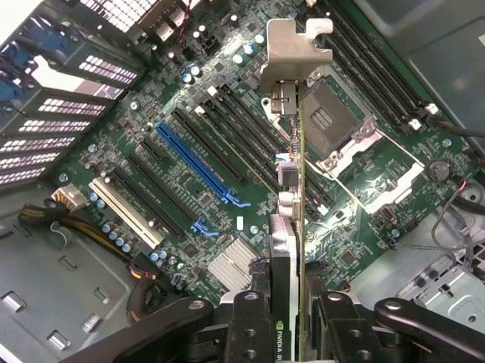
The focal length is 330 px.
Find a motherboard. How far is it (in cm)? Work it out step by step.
Position in the image: (178, 170)
Endpoints: (151, 259), (386, 43)
Apparent span = √((386 - 151)² + (259 - 43)²) = 319 px
True span ≈ 30.5 cm
Depth = focal length × true span / apparent span = 330 × 30.5 / 319 = 31.6 cm
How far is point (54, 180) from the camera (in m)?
0.32
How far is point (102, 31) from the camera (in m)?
0.24
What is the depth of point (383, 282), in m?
0.35
